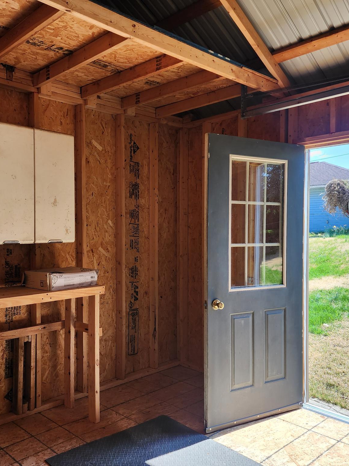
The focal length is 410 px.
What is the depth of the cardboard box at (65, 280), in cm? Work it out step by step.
Opposite edges: (23, 283), (97, 275)
Actual span ≈ 53.1 cm
Apparent span = √((97 − 23)² + (283 − 275)²) = 74 px
Distance = focal length × actual span ÷ apparent span = 410 × 53.1 ÷ 74 = 294.2 cm
